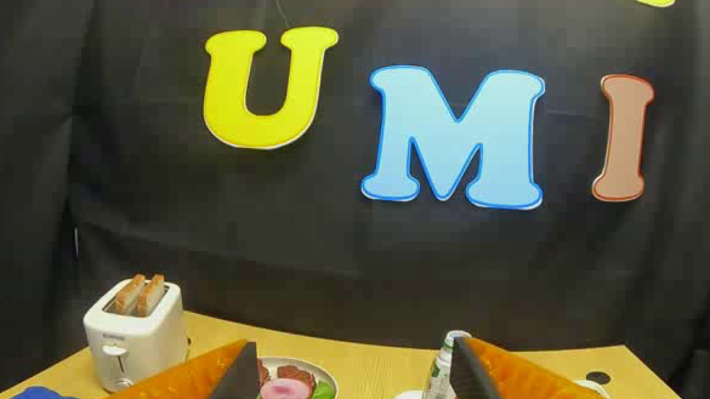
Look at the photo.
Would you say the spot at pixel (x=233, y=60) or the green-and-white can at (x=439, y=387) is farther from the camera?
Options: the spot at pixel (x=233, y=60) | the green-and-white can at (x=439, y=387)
the spot at pixel (x=233, y=60)
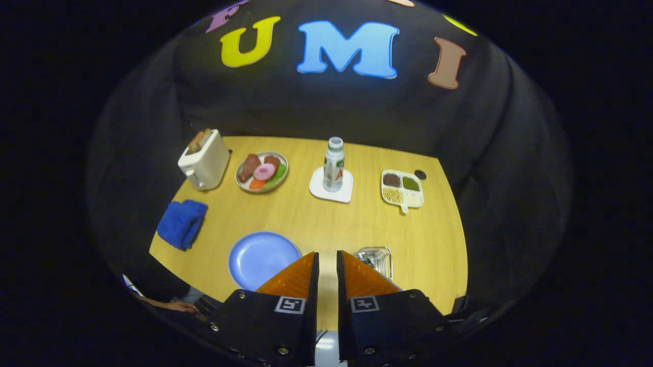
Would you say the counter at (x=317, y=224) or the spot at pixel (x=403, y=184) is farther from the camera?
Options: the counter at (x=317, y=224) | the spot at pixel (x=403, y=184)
the spot at pixel (x=403, y=184)
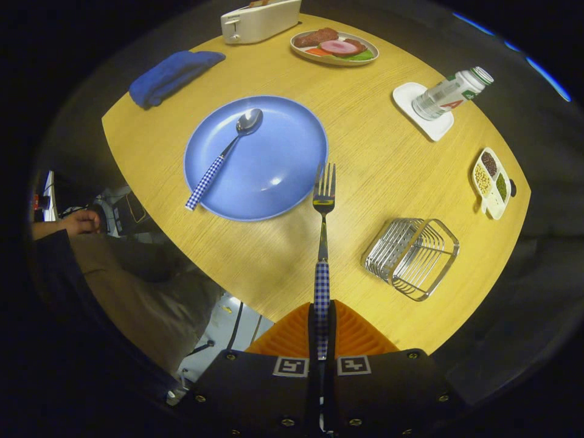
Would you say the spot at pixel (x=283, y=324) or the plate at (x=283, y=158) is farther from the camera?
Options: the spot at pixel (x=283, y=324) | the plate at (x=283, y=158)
the plate at (x=283, y=158)
